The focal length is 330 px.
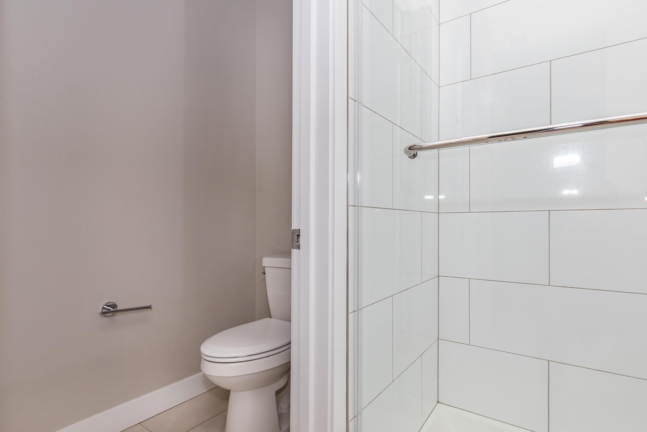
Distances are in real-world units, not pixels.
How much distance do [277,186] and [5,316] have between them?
1.29 m

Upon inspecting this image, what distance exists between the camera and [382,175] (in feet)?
2.88

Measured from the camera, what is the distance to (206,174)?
1.79 meters

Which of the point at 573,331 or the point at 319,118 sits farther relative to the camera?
the point at 573,331

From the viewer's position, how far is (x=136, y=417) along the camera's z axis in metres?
1.45

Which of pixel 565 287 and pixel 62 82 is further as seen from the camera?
pixel 62 82

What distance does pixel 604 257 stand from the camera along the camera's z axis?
38.5 inches

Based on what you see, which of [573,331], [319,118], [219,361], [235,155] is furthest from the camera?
[235,155]

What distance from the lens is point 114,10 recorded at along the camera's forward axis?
4.69ft

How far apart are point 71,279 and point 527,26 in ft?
6.27

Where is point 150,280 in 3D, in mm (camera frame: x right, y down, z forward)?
(-815, 303, 1539)

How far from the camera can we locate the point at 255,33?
209 cm

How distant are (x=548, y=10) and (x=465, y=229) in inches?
30.2

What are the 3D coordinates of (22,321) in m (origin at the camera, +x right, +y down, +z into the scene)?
(-1.07, 0.38, 1.17)

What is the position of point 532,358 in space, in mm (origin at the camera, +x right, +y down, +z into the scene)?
(694, 475, 1089)

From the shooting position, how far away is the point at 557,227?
1.05m

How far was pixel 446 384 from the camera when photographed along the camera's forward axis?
1.25 m

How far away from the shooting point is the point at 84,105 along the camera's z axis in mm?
1343

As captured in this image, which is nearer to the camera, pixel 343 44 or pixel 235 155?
pixel 343 44

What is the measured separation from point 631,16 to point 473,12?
1.51 feet

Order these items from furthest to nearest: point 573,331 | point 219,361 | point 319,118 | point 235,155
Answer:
point 235,155 → point 219,361 → point 573,331 → point 319,118

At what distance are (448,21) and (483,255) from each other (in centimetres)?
89

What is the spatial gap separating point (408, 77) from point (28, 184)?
138 cm
